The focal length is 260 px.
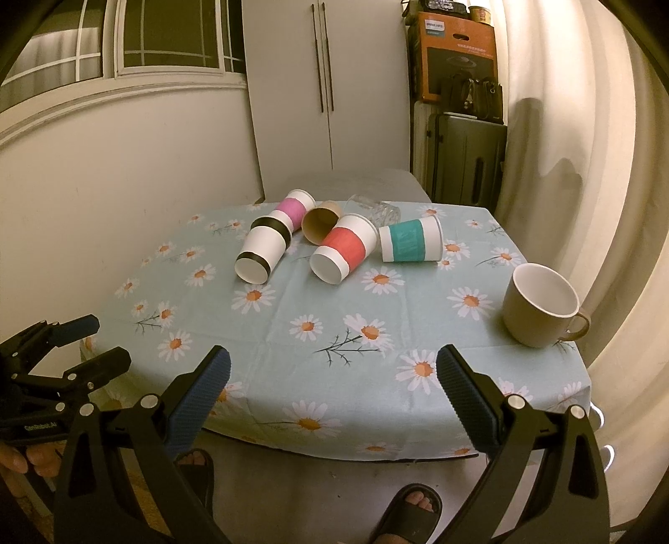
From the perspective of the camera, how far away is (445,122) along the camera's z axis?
895 millimetres

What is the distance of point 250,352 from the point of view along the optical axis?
0.278 meters

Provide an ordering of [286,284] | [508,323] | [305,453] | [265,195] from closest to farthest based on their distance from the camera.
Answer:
[508,323] → [305,453] → [286,284] → [265,195]

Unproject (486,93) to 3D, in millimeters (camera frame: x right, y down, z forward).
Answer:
(694, -830, 769)

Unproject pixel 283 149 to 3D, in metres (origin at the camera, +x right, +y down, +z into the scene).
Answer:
(-0.313, -0.836, 1.508)

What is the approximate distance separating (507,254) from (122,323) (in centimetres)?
68.7

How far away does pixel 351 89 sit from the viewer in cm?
121.9

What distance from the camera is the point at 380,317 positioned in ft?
1.009

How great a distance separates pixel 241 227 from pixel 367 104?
4.069 feet

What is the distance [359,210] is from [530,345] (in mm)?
330

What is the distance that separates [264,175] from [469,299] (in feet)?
5.388

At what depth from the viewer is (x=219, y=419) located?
0.873ft

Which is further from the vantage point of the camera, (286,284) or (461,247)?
(461,247)

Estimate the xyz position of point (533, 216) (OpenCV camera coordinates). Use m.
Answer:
(0.771, -0.237, 0.737)

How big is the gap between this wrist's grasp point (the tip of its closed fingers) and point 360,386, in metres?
0.131

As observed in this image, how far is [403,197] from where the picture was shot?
0.725m

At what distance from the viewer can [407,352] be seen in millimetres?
262

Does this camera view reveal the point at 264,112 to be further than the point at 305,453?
Yes

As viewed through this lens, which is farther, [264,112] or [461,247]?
[264,112]

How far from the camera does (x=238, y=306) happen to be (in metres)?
0.341

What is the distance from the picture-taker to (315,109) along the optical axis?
1322 millimetres

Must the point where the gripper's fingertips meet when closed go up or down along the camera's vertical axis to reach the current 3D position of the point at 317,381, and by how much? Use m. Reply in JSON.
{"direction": "down", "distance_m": 0.067}

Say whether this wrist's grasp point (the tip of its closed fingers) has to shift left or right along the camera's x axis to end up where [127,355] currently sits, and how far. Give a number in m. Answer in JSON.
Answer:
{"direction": "left", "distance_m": 0.139}

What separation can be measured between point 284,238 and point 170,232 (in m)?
0.784

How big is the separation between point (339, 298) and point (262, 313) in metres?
0.103

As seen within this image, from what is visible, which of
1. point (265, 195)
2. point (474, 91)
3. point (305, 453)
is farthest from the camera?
point (265, 195)

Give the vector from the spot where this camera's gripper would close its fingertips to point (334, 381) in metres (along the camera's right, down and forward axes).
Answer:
(0.001, 0.066, 0.114)
